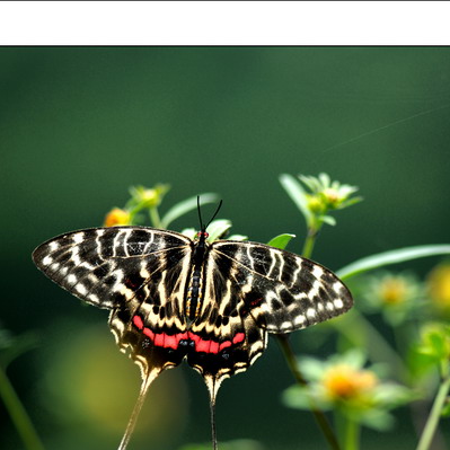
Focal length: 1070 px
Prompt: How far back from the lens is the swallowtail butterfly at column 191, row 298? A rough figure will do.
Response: Roughly 25 cm.

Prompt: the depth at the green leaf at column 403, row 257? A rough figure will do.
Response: Roughly 24 cm.

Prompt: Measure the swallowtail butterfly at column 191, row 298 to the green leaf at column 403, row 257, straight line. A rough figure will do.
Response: Roughly 5 cm.

